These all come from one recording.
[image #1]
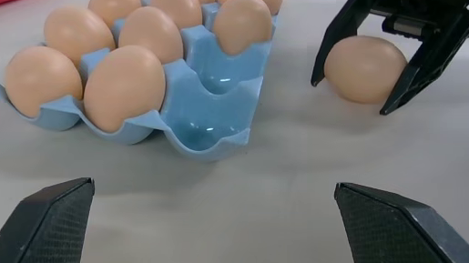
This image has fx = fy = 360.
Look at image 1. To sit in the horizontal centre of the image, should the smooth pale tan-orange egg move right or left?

Right.

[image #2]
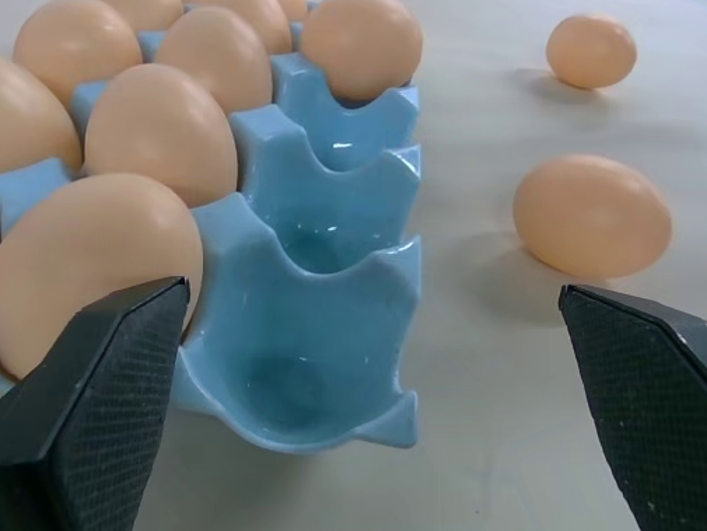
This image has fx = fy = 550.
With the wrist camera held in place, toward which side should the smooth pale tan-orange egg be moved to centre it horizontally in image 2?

Left.

